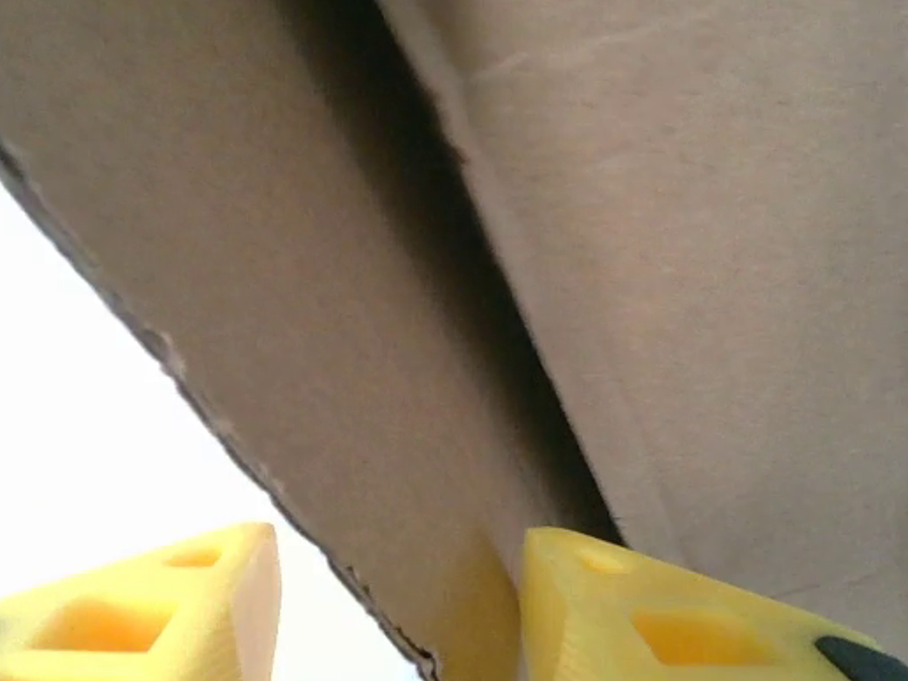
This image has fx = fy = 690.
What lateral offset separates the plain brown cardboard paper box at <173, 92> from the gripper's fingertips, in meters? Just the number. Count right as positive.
-0.021
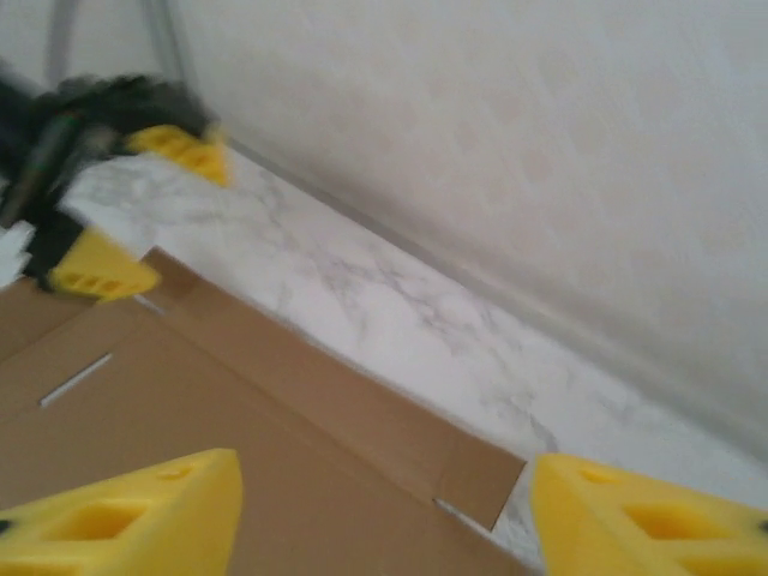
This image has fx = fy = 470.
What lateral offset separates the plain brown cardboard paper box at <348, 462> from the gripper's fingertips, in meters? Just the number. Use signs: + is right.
-0.026
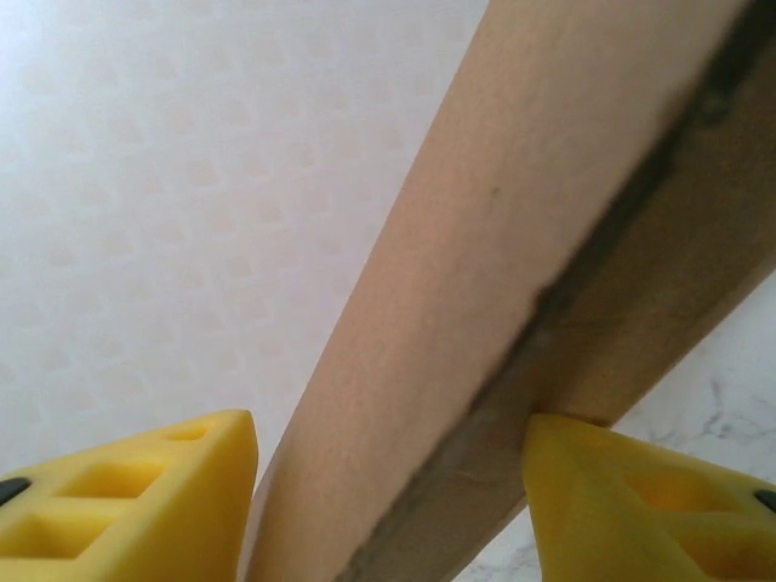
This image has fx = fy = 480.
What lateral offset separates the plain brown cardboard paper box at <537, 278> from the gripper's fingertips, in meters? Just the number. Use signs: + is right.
0.024
